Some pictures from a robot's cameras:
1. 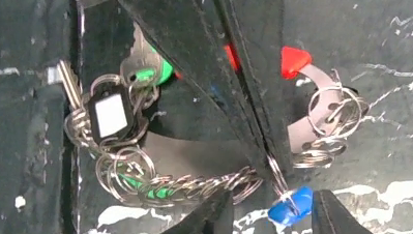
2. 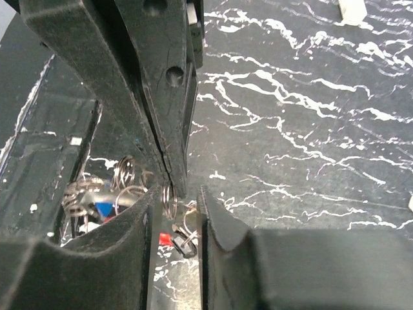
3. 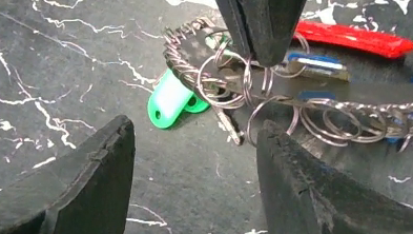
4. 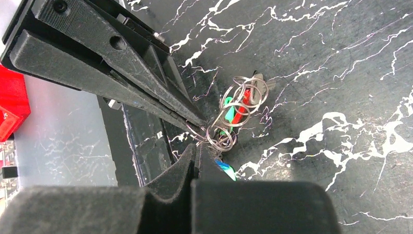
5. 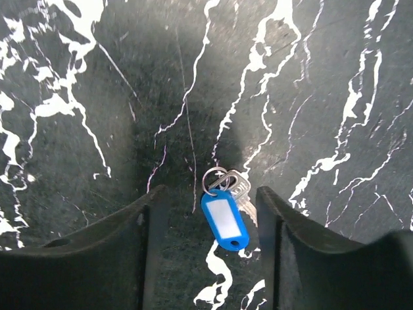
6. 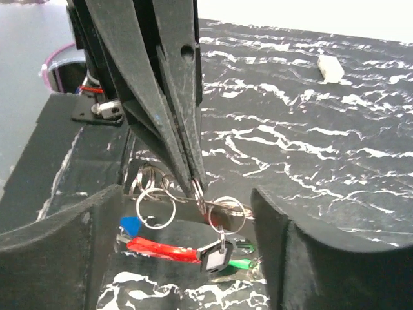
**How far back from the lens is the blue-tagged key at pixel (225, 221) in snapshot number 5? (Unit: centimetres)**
approximately 18.3 cm

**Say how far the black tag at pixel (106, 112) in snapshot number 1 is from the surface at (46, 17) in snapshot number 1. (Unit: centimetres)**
approximately 8.9 cm

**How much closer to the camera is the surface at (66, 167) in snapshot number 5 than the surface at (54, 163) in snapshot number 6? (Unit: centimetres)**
16.0 cm

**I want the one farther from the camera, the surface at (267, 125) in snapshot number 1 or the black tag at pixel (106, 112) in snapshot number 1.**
the black tag at pixel (106, 112) in snapshot number 1

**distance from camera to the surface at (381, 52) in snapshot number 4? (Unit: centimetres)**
approximately 21.0 cm

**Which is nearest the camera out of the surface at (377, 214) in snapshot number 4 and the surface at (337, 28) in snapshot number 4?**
the surface at (377, 214) in snapshot number 4

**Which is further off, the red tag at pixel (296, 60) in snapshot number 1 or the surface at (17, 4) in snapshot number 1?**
the surface at (17, 4) in snapshot number 1

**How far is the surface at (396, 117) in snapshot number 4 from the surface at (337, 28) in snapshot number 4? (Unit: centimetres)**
approximately 10.4 cm

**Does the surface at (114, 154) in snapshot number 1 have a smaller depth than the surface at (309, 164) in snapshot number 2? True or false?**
true

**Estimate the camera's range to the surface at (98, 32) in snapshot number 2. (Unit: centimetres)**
approximately 9.5 cm

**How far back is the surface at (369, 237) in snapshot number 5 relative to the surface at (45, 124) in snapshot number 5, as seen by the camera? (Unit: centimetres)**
approximately 4.7 cm

